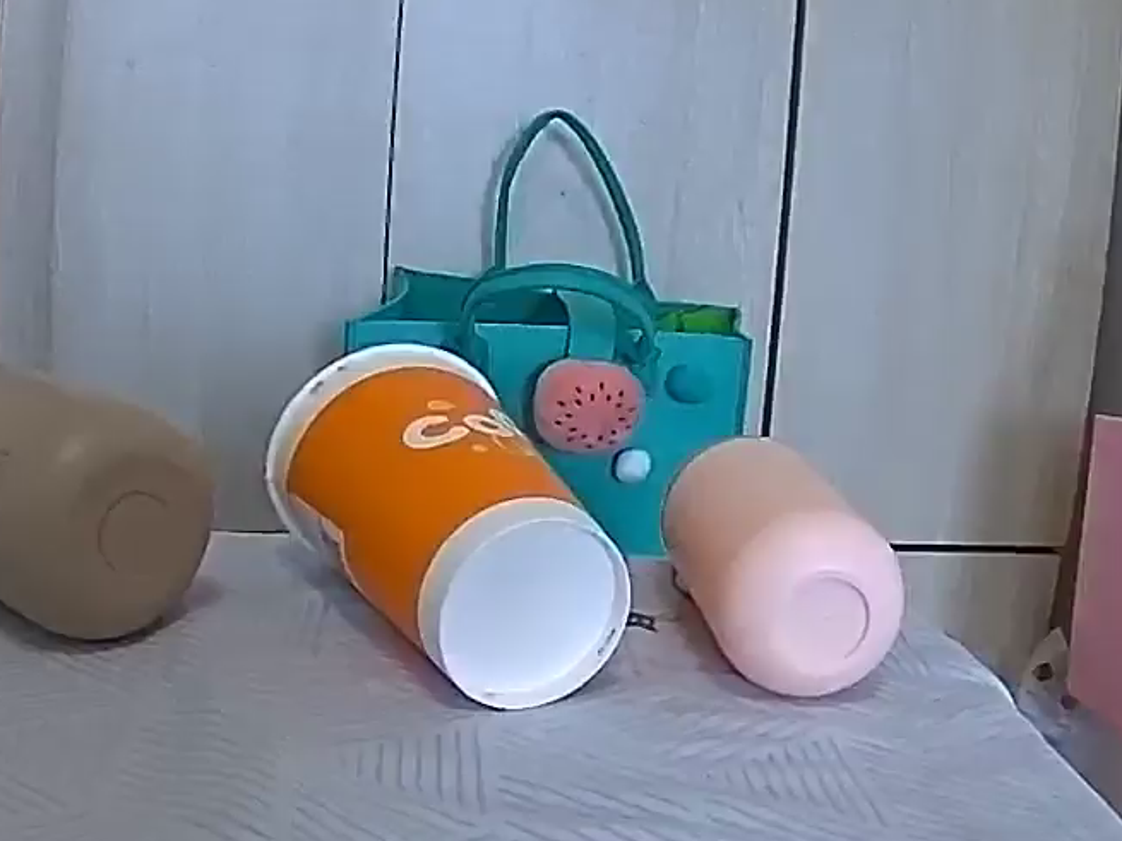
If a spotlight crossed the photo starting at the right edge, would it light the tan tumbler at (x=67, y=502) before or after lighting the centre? after
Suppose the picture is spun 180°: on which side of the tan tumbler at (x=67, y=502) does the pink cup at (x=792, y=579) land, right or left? left
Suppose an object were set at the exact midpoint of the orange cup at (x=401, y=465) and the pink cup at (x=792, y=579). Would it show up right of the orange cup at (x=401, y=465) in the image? yes
